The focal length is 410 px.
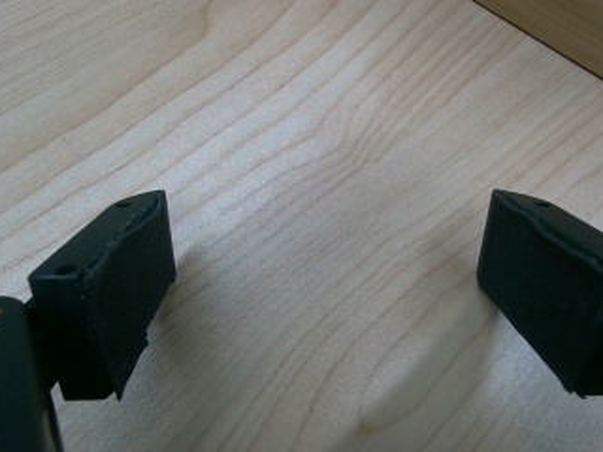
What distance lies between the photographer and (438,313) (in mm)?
98

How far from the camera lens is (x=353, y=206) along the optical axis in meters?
0.11

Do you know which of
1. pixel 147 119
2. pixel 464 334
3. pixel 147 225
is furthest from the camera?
pixel 147 119

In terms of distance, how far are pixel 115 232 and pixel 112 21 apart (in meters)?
0.10

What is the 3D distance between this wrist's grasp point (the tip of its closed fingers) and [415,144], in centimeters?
3.6

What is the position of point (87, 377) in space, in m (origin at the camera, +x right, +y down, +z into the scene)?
(-0.032, 0.023, 0.061)

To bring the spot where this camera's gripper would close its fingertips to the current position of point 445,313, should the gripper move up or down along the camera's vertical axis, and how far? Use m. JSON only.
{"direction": "down", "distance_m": 0.026}

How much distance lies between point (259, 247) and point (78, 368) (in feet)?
0.17

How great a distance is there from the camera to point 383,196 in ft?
0.36

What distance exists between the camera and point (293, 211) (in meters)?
0.11

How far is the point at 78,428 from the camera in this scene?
0.284 feet

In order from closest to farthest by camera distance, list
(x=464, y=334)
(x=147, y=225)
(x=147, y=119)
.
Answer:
1. (x=147, y=225)
2. (x=464, y=334)
3. (x=147, y=119)

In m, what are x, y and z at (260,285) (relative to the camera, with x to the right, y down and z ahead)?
(-0.010, 0.015, 0.100)

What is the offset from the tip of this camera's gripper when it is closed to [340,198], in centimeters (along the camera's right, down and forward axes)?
(0.6, -0.3, 0.3)

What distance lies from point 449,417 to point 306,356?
34 mm

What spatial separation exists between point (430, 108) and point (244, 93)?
0.06 metres

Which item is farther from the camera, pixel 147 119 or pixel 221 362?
pixel 147 119

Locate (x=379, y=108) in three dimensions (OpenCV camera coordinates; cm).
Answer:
(2.4, -3.6, 12.3)

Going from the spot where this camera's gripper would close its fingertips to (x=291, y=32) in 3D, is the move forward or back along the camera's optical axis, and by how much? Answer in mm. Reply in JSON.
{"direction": "forward", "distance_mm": 28}

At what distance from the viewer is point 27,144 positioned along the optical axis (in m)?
0.12

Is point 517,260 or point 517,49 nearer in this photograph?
point 517,260

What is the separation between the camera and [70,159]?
0.375 feet

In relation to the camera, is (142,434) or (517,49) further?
(517,49)

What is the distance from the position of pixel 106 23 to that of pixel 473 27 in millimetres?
125

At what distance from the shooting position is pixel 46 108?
0.12 meters

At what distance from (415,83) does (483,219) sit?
0.05 m

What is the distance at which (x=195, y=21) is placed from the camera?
138mm
